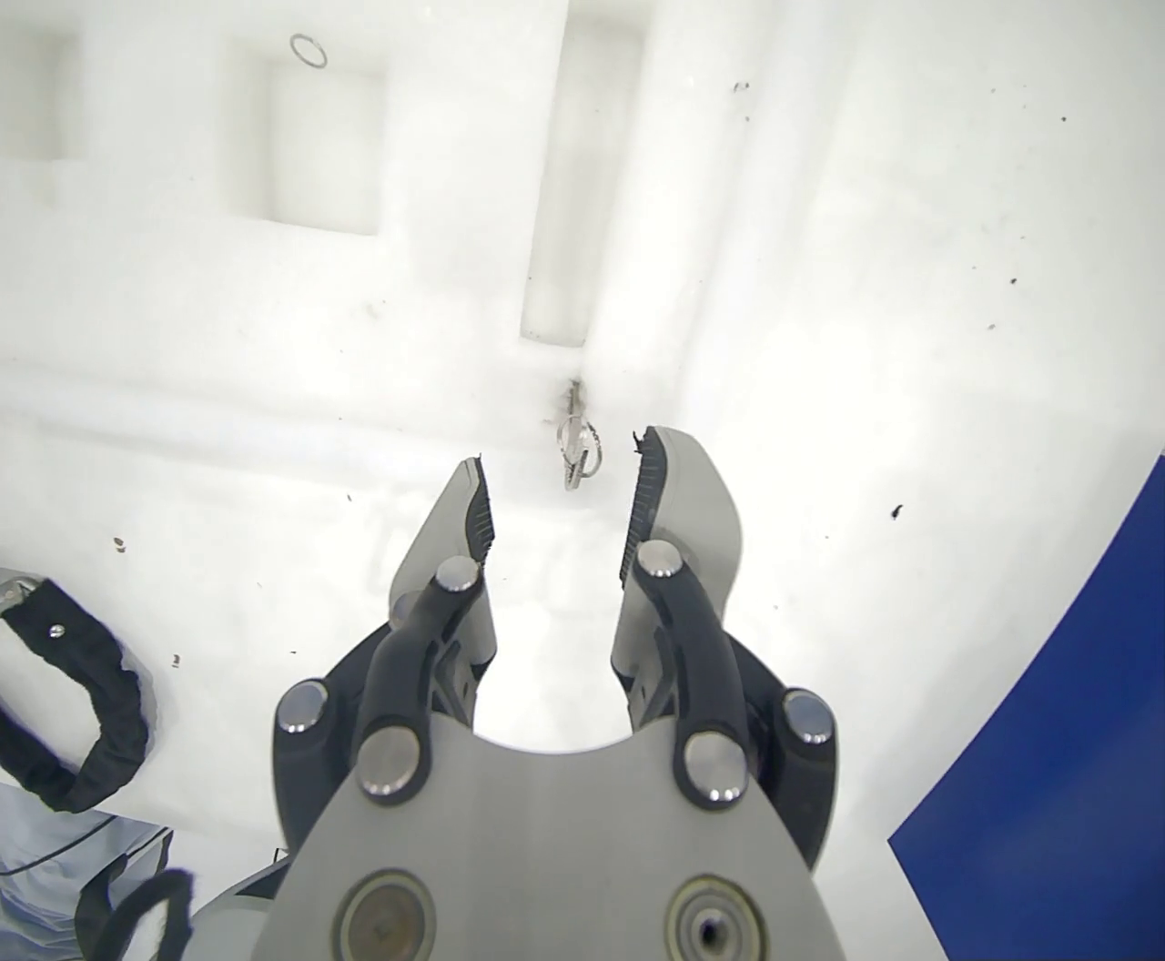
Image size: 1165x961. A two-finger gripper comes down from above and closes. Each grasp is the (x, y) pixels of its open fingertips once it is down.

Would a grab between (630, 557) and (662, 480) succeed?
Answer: No

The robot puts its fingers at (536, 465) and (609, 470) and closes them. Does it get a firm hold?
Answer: Yes

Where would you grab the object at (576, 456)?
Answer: [[538, 446], [609, 459]]

